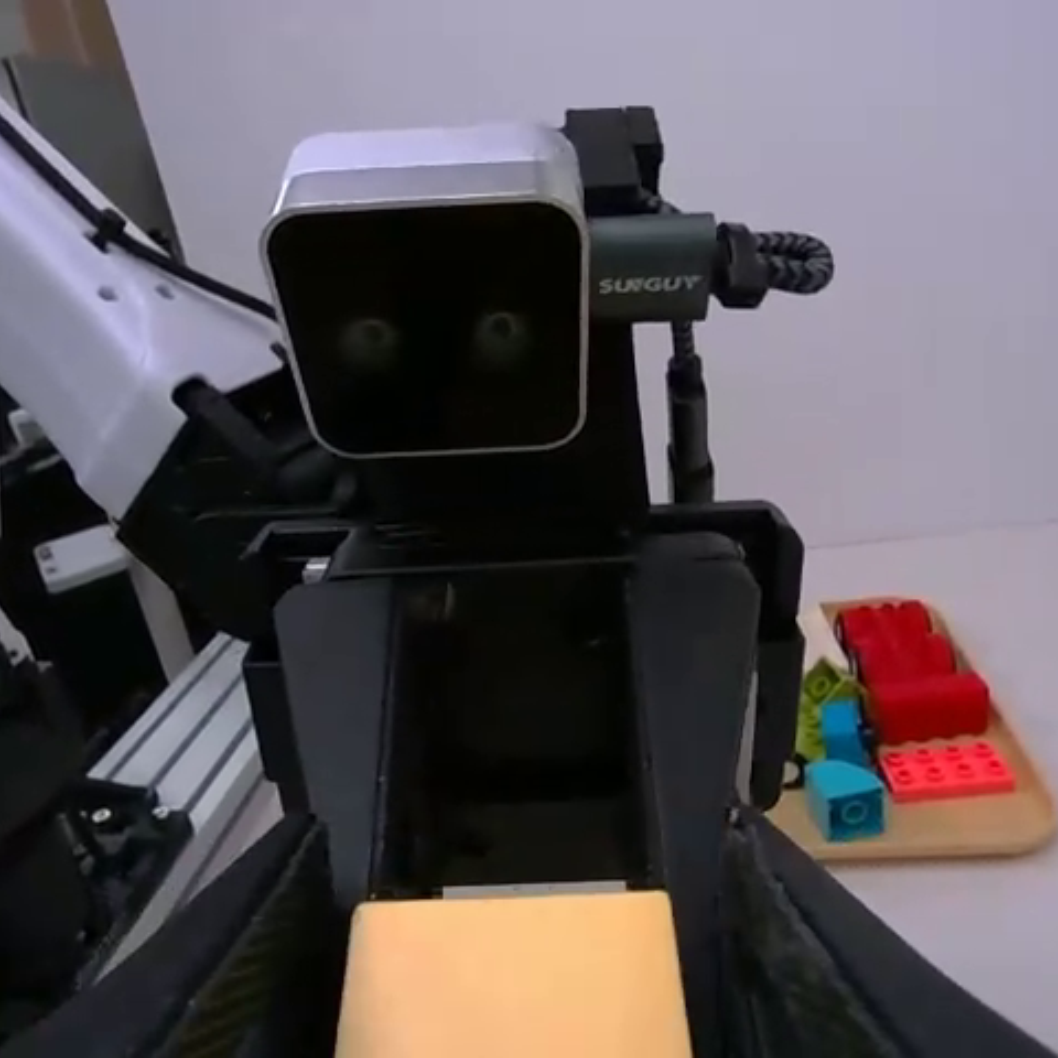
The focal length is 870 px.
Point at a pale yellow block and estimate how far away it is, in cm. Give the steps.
Position in the image: (510, 975)
Edges: (347, 975), (677, 975)
Span in the image = 677 - 347 = 330 px
True span ≈ 3.0 cm
Depth = focal length × true span / span in the image = 870 × 3.0 / 330 = 7.9 cm
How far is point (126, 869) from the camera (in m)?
0.467
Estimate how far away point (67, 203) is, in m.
0.254
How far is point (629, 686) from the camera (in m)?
0.123
